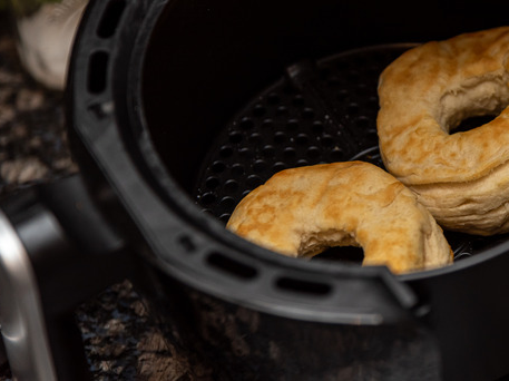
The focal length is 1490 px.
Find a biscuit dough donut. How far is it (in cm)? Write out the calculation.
Pixel: (343, 217)
Edges: (241, 202), (443, 235)
Size in the image = √((443 - 241)² + (235 - 202)²) = 205 px
True size ≈ 8.3 cm
Depth = focal length × true size / size in the image = 1490 × 8.3 / 205 = 60.3 cm
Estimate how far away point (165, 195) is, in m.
0.533
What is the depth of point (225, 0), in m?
0.646
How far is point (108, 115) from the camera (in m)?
0.543
